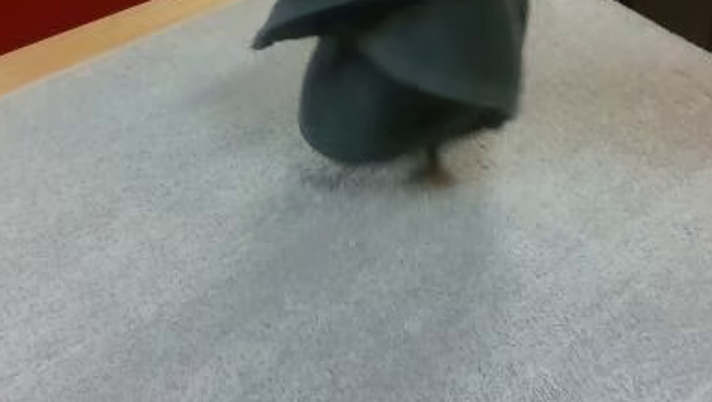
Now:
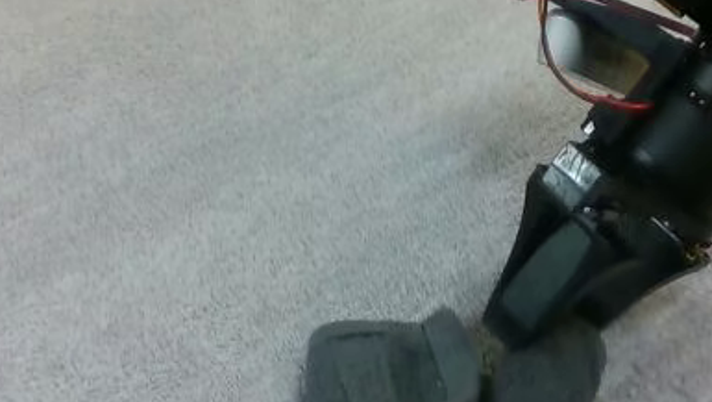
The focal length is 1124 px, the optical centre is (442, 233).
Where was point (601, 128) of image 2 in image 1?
moved
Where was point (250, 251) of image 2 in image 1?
[279, 381]
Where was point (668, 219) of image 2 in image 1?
moved
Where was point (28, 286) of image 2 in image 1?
out of view
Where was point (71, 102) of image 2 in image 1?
[103, 241]
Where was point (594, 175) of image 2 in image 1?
moved
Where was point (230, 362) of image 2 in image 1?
out of view
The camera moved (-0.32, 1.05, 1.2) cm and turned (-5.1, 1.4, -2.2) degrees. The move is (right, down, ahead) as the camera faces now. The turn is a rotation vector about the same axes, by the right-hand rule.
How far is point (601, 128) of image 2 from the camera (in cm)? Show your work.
In image 1: it moved, so can't triangulate
Estimated depth: about 44.6 cm
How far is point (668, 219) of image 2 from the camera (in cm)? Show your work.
In image 1: it moved, so can't triangulate
Estimated depth: about 43.3 cm
